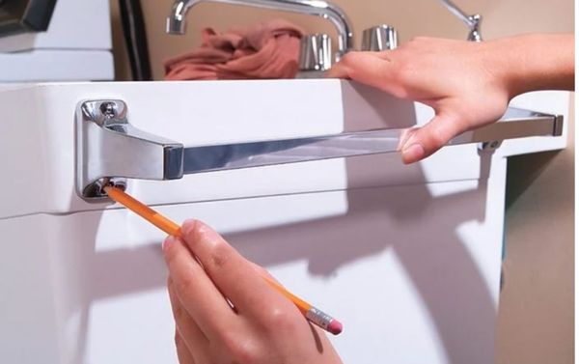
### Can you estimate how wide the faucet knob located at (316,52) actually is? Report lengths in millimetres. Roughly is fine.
43 mm

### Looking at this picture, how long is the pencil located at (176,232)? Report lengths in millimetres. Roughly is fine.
189 mm

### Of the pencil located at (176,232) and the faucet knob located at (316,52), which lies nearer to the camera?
The pencil

